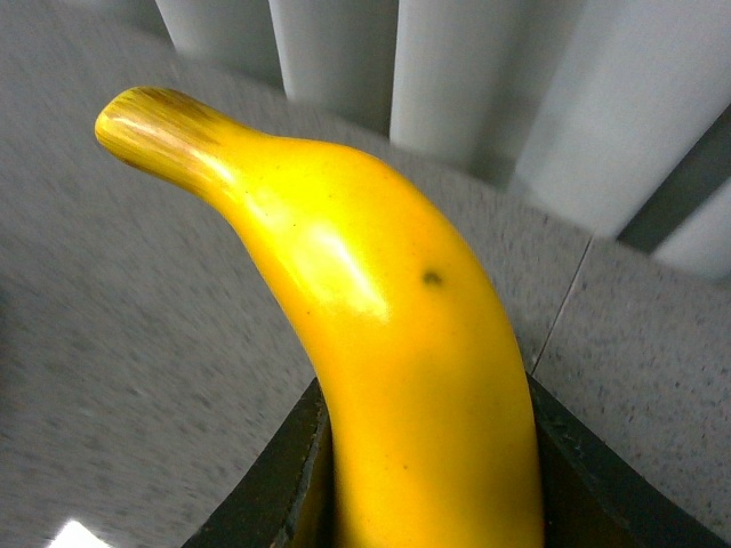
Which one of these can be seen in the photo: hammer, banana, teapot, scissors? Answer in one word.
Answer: Banana
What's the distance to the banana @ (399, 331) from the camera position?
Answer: 6.8 centimetres.
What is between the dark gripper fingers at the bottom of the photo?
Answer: A yellow banana
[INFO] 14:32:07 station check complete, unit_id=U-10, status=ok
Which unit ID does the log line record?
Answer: U-10
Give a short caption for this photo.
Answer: Shiny banana above speckled grey surface
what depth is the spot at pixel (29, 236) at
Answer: 25.8 centimetres.
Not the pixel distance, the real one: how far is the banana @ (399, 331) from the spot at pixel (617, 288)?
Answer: 21.4 centimetres.
